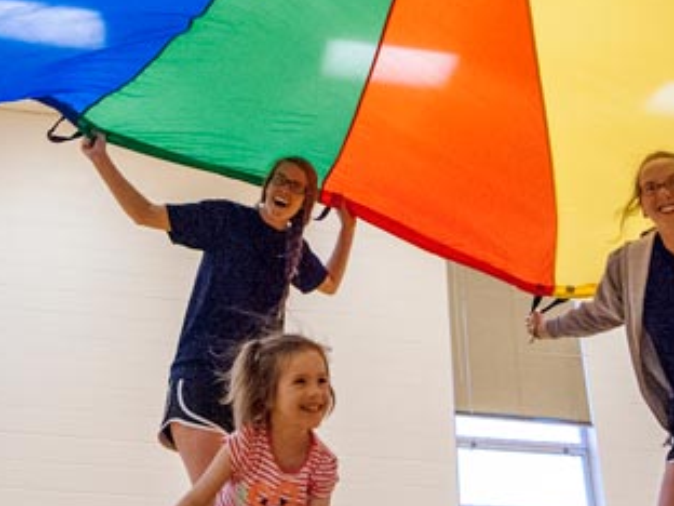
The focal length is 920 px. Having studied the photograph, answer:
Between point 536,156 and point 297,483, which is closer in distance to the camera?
point 297,483

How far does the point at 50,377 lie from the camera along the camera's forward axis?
5.25 m

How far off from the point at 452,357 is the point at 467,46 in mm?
3194

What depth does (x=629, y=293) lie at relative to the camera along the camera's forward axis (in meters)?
2.14

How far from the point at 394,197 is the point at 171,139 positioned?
26.4 inches

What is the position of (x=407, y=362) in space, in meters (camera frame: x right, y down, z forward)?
(0.41, 0.62, 5.43)

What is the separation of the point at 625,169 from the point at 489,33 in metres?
0.57

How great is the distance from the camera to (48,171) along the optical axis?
574 centimetres

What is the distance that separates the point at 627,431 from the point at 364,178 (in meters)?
3.25

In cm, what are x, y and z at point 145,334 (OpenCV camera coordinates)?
(-110, 46, 543)

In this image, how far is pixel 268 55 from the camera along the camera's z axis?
2515 millimetres

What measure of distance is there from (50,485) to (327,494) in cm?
346

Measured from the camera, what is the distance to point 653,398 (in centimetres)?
213

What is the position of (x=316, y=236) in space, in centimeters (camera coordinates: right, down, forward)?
(-12, -11, 568)

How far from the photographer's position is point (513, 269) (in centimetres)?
275

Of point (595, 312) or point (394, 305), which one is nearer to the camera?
point (595, 312)

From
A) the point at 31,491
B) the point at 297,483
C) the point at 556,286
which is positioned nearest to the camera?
the point at 297,483

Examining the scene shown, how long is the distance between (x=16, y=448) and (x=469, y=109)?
3.53 meters

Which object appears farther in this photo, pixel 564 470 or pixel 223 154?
pixel 564 470

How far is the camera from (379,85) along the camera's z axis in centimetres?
263

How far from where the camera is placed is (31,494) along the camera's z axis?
4982 mm

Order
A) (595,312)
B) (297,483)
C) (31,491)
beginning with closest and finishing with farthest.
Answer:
(297,483) < (595,312) < (31,491)

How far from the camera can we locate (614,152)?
2.62m
